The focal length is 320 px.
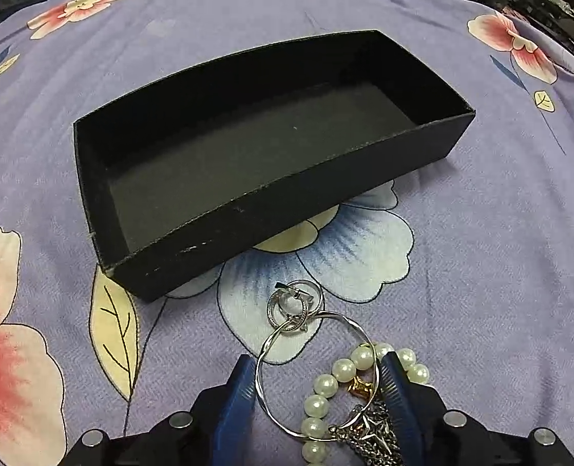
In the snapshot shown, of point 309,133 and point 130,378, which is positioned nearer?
point 130,378

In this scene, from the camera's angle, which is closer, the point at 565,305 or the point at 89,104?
the point at 565,305

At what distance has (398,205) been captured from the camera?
163 mm

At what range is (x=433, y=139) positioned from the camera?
0.492 ft

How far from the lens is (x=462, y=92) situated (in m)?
0.219

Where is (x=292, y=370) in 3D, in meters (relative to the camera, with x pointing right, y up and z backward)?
(0.001, -0.056, -0.120)

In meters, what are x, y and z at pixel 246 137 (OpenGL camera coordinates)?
(-0.024, 0.055, -0.177)

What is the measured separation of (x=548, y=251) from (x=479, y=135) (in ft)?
0.320

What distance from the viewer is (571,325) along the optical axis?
12.5 centimetres

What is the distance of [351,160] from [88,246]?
13.3 cm

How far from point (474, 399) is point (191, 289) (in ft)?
0.459

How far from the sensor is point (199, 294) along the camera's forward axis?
134mm

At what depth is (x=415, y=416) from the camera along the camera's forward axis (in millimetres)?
72

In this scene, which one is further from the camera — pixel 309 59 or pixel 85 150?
pixel 309 59

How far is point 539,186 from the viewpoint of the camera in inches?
6.90

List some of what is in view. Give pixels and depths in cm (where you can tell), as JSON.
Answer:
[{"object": "purple cloth", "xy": [525, 241], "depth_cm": 15.3}, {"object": "silver bangle", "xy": [315, 374]}, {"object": "pearl bracelet", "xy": [346, 410]}, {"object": "empty black box", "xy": [269, 149], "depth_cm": 17.4}]

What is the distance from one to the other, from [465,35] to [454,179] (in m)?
0.257

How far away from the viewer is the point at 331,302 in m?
0.135
